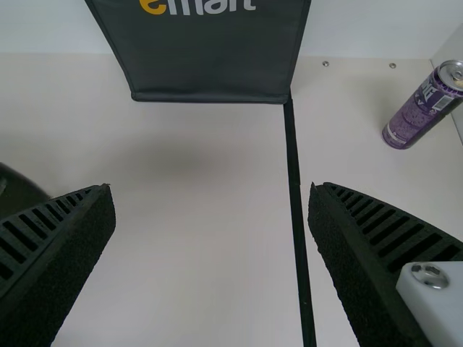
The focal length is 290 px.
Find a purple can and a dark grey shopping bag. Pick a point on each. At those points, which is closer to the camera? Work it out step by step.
Purple can: at (439, 94), depth ≈ 37.8 cm
Dark grey shopping bag: at (184, 50), depth ≈ 43.1 cm
Depths: 37.8 < 43.1
Closer to the camera: purple can
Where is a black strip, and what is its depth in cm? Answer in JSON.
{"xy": [291, 144], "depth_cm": 50.1}
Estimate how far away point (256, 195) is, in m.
0.458
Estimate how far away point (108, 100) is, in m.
0.534
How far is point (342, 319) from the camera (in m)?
0.383
